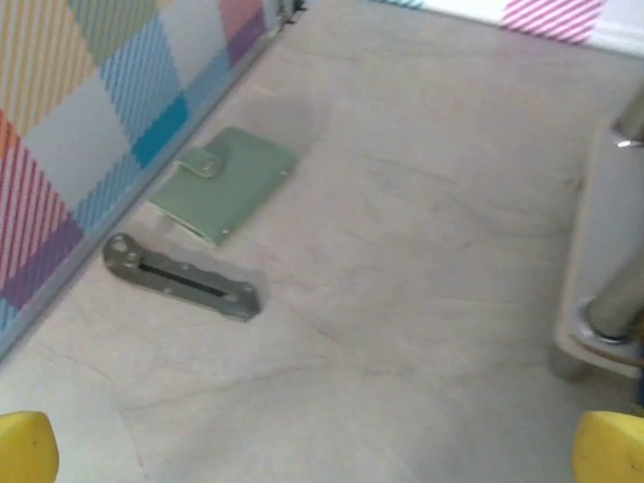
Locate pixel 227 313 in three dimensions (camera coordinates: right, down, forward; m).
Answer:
(-0.067, 0.051, 0.364)

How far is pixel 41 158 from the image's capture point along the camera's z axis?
39.1cm

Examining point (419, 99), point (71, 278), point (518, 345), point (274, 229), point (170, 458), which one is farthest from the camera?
point (419, 99)

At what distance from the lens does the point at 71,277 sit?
438 mm

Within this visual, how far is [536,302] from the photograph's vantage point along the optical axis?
14.32 inches

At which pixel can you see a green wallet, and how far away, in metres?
[223,184], 0.416 metres

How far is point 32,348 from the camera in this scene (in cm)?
35.4

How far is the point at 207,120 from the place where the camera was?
0.534 meters

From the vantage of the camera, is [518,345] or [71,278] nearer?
[518,345]

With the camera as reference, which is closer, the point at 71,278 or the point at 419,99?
the point at 71,278

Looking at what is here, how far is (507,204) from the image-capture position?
41.5 cm

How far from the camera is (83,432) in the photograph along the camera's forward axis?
0.320 meters

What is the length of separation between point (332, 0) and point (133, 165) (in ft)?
0.968

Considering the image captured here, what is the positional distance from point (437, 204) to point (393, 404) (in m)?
0.167

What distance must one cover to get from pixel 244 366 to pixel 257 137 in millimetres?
202

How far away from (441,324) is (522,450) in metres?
0.092

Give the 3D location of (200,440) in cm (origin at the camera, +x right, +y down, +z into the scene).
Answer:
(-7.5, 12.3, 31.6)

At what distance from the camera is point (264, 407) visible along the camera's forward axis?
1.071ft
